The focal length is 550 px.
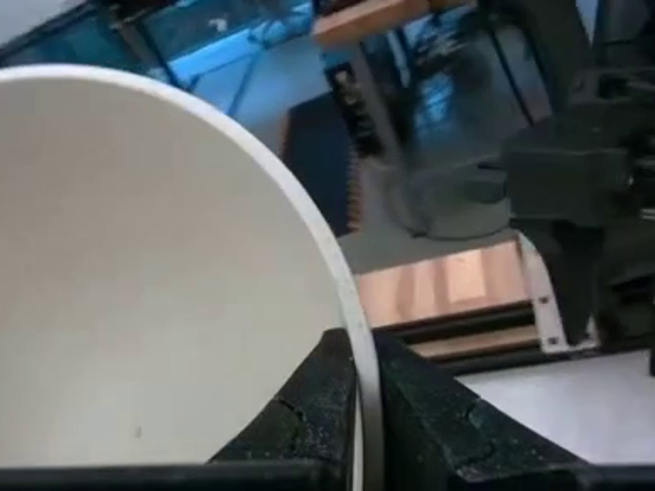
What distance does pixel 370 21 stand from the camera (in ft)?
4.957

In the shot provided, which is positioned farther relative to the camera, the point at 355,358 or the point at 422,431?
the point at 355,358

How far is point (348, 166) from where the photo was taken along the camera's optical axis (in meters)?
2.444

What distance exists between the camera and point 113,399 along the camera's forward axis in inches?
5.94

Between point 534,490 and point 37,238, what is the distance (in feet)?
0.461

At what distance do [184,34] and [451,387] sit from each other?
14.020 feet

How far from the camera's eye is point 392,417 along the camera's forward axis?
82 mm

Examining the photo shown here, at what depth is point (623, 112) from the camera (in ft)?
0.784

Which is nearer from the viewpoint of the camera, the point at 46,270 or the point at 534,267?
the point at 46,270

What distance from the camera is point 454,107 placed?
2.349 m

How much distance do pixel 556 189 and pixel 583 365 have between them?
341 millimetres

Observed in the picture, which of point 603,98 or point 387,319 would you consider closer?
point 603,98

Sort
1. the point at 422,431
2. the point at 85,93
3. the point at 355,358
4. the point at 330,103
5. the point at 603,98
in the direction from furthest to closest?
the point at 330,103, the point at 603,98, the point at 85,93, the point at 355,358, the point at 422,431

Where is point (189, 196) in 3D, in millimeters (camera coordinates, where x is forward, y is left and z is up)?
(131, 33, 12)

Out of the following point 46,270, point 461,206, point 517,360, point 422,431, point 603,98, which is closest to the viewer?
point 422,431

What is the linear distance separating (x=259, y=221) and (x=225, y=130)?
2.3cm

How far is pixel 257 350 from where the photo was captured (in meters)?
0.134

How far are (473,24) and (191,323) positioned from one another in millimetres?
2685

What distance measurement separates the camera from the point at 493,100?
7.450 feet

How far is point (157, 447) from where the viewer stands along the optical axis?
0.476 ft

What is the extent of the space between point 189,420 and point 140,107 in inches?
3.21

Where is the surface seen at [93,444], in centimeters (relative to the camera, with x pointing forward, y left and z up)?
(14.8, 6.5, -5.6)

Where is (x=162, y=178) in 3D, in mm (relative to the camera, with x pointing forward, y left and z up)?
(131, 40, 16)
